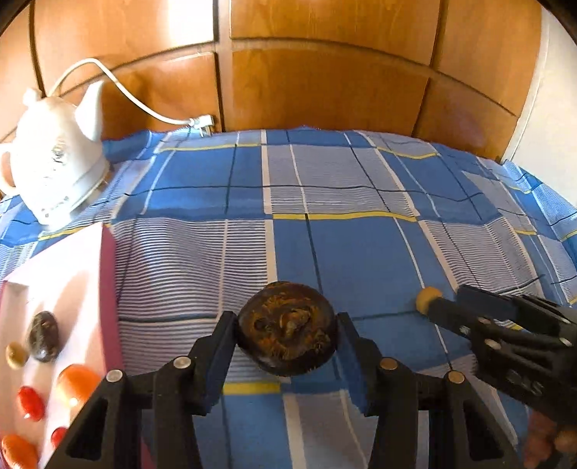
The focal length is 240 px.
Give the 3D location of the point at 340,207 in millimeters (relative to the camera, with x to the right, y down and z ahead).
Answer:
(55, -29, 246)

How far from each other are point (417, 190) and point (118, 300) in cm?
36.0

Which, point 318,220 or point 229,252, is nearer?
point 229,252

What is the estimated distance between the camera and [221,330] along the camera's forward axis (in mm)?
96

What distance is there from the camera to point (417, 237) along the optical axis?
0.227 m

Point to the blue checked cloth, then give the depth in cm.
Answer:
(363, 251), 20.9 cm

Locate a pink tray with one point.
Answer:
[105, 294]

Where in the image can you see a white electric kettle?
(55, 166)

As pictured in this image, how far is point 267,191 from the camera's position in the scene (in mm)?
258

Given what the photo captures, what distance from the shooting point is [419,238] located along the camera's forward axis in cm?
22.6

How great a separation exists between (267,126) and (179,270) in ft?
1.059

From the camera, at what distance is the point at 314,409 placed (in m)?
0.111

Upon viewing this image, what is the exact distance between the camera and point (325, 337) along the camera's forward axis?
0.100m

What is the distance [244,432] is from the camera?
103mm

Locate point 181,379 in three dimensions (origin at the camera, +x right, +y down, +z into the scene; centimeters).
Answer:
(-3.5, 4.7, 6.2)

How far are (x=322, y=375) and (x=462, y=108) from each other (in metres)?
0.590

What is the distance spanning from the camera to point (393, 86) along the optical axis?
13.93 inches

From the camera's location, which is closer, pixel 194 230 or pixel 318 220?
pixel 194 230

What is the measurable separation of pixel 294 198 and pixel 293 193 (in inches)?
0.39

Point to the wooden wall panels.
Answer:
[325, 82]
